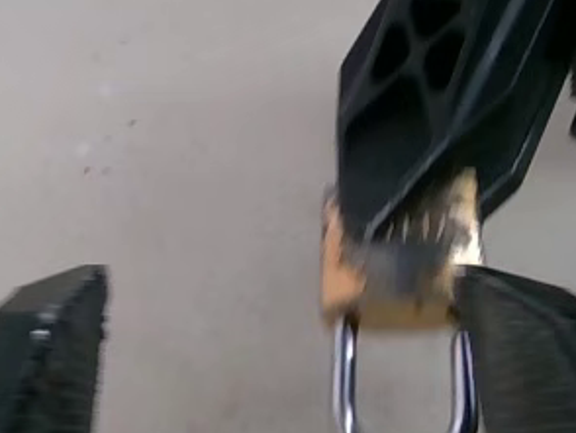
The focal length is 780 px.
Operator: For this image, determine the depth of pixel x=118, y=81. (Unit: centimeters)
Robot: 30 centimeters.
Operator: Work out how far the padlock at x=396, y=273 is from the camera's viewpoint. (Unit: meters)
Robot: 0.11 meters.
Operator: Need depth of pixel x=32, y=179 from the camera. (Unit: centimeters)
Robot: 26 centimeters.
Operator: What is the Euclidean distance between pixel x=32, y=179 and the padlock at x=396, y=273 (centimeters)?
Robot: 18 centimeters.
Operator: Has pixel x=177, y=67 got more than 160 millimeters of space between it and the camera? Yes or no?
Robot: Yes.
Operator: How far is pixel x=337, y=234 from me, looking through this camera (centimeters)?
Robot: 11 centimeters.
